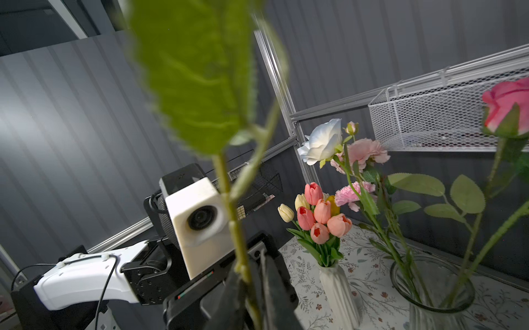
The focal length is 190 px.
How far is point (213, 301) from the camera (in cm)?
12.6
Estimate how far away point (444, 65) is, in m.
0.379
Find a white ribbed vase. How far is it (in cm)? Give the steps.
Position in the image: (346, 315)
Endpoints: (327, 300), (351, 292)
Size in pixels = √((351 − 327)² + (300 − 292)²) = 25 px
Actual size ≈ 5.8 cm
Depth = focal length × actual size / size in pixels = 190 × 5.8 / 25 = 44.1 cm
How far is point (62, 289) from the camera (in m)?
0.273
